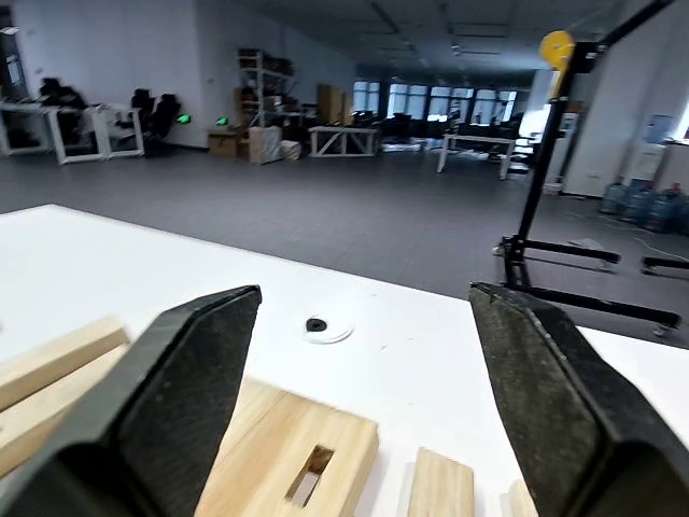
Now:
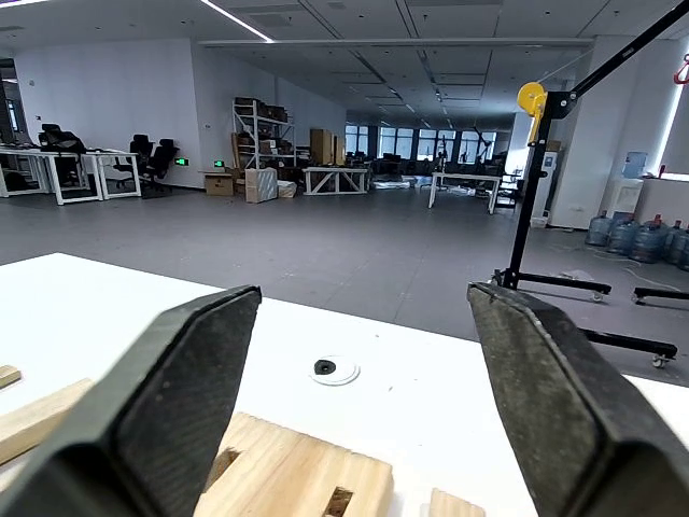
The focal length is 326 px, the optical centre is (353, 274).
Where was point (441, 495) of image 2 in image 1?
[428, 455]
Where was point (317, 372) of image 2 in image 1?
[308, 329]
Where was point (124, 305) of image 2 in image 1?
[114, 259]
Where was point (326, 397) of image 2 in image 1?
[316, 355]
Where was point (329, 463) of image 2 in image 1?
[311, 421]
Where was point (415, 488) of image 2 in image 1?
[401, 447]
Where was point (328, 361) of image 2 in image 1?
[320, 320]
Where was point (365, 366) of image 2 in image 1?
[359, 325]
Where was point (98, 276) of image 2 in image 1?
[89, 230]
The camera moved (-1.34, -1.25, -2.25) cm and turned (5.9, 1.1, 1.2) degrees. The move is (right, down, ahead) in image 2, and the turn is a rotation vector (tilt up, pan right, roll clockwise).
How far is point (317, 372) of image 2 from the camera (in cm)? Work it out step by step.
Match in image 1: (308, 329)
Lens distortion: small
Without the rotation = (308, 329) rotated by (-5.9, -1.1, -1.2) degrees = (302, 366)
Parallax in x = 302 - 317 = -15 px
Pixels from centre = 302 - 353 = -51 px
Depth = (focal length × move right - pixels from centre × move ahead) / parallax = (326 × (-1.34) - (-51) × (-2.25)) / (-15) = (-436.84 - 114.75) / (-15) = -551.59 / (-15) = 36.8 cm
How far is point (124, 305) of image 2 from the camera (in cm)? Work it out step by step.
Match in image 1: (114, 259)
Lens distortion: small
Without the rotation = (114, 259) rotated by (-5.9, -1.1, -1.2) degrees = (104, 298)
Parallax in x = 104 - 124 = -20 px
Pixels from centre = 104 - 353 = -249 px
Depth = (focal length × move right - pixels from centre × move ahead) / parallax = (326 × (-1.34) - (-249) × (-2.25)) / (-20) = (-436.84 - 560.25) / (-20) = -997.09 / (-20) = 49.9 cm
